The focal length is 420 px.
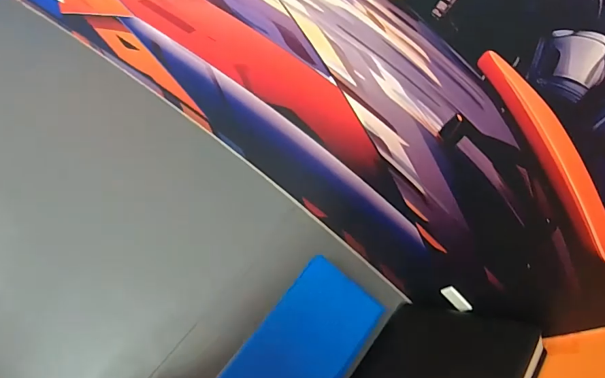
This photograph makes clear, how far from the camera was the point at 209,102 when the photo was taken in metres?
1.548

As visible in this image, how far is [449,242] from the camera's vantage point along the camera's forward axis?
4.240 ft

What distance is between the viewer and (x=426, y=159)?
1.100 meters

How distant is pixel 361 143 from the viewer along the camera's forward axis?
122.1 centimetres

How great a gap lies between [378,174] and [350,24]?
0.498 metres

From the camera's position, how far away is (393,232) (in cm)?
142.2

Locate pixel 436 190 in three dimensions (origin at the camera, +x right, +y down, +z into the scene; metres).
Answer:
(0.389, -0.004, 1.171)

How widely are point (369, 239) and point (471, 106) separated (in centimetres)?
77.4

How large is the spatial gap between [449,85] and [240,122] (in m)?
0.863

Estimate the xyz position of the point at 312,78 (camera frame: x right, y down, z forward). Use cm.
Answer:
(3.6, -30.6, 113.6)

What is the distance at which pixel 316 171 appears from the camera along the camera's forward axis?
1.451 m

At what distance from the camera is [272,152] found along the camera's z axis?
1.574 m

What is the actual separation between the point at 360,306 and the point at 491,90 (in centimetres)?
102.2

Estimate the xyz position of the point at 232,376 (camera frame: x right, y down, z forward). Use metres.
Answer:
(-0.214, 0.616, 1.267)

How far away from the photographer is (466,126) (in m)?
0.945

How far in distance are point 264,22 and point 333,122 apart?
0.352 meters

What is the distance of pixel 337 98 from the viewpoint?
1.142 m
